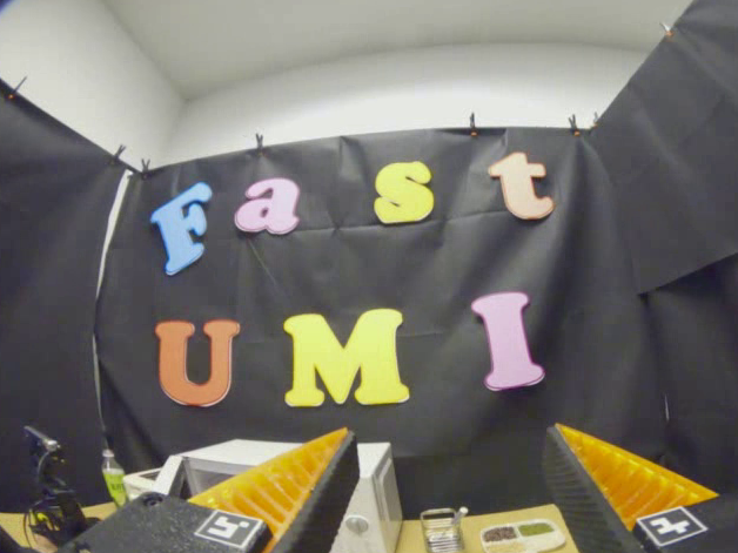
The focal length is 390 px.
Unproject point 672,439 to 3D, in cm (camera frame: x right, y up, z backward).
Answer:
(85.8, -55.2, -72.5)

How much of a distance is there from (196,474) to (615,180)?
1.52 metres

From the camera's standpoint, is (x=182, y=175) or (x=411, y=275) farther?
(x=182, y=175)

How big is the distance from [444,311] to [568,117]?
108.0 cm

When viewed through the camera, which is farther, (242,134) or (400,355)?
(242,134)

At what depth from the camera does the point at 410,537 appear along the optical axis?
25.05 inches

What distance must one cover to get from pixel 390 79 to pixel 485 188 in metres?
1.26

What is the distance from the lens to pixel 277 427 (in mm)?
984

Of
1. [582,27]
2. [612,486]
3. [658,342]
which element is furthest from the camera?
[582,27]

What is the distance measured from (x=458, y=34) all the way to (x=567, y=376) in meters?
2.33

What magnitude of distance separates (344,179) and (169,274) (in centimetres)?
70.8

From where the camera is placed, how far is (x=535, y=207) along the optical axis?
111.5 cm

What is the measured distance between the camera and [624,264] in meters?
0.98

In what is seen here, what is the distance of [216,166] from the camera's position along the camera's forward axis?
132.0cm

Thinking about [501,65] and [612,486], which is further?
[501,65]

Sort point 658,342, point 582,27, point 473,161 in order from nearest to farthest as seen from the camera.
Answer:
point 658,342 → point 473,161 → point 582,27

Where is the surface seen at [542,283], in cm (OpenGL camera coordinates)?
(50.3, -2.2, -101.5)

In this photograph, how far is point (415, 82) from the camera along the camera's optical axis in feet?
6.15

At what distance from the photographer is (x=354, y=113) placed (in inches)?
72.60

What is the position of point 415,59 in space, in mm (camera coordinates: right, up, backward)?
(220, 1539, -1970)

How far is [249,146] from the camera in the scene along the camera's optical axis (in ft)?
4.49

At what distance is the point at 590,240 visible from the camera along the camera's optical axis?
1043 millimetres

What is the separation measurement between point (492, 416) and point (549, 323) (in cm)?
34.4
